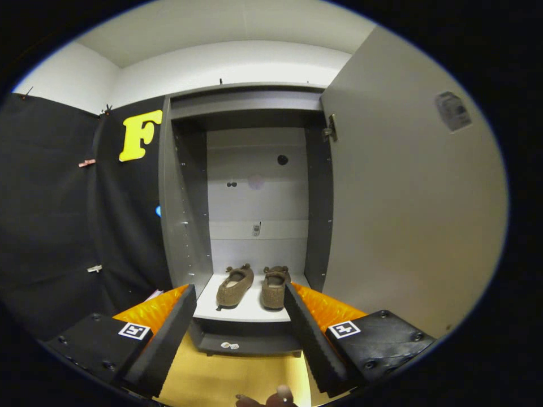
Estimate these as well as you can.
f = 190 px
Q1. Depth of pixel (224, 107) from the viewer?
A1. 31.9 cm

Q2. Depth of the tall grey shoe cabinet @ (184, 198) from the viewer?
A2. 41.7 cm

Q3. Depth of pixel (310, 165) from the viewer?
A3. 55.5 cm

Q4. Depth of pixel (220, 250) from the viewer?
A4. 63.8 cm

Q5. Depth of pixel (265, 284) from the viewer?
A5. 45.8 cm

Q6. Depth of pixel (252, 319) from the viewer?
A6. 37.2 cm

